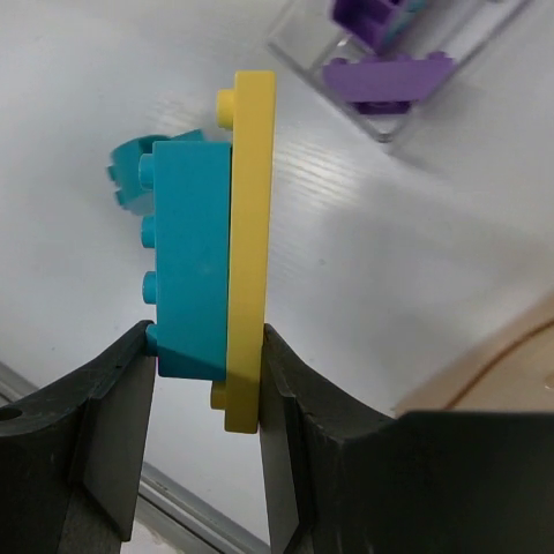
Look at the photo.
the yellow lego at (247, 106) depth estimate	10.4 cm
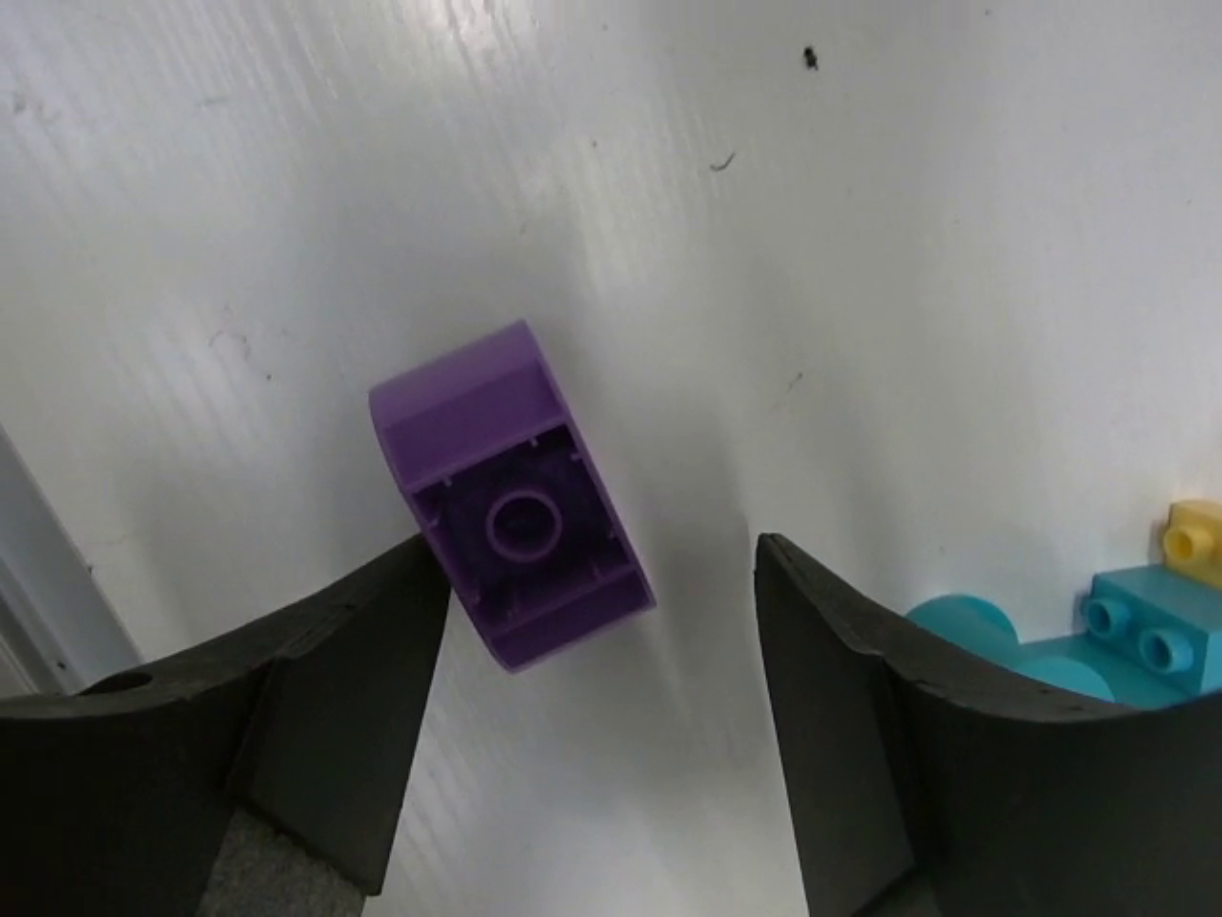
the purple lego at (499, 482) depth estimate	13.0 cm
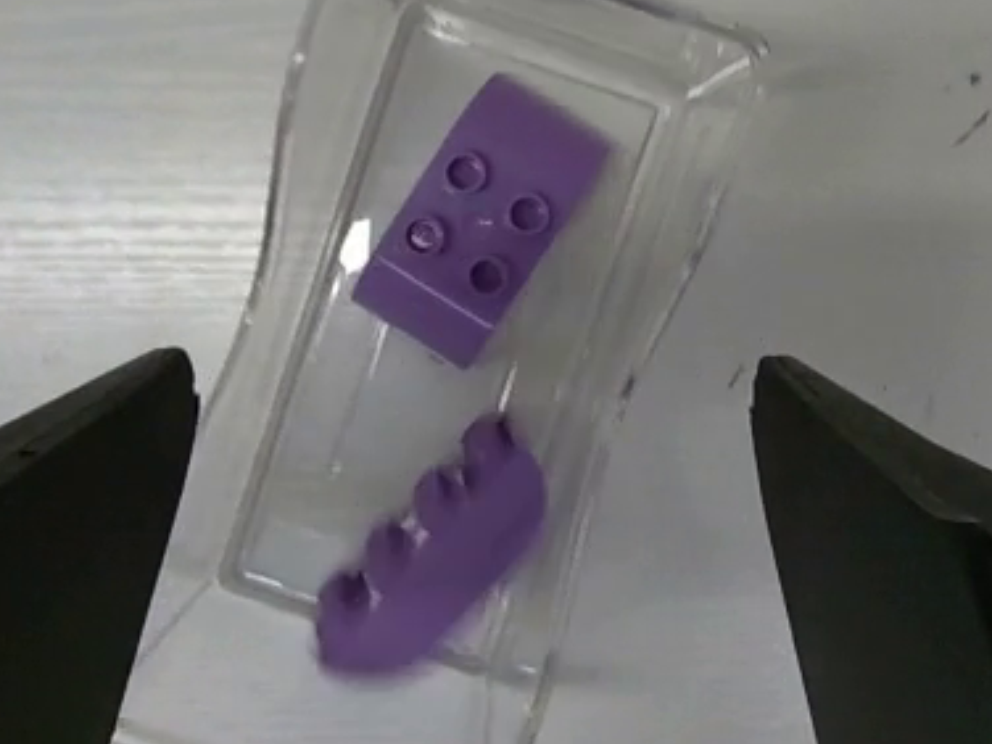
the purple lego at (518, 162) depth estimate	22.2 cm
